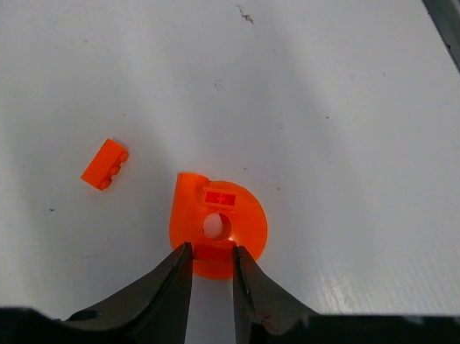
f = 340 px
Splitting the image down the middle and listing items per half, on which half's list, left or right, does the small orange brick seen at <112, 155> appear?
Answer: Left
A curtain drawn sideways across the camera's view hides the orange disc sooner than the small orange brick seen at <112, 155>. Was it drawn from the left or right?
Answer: Right
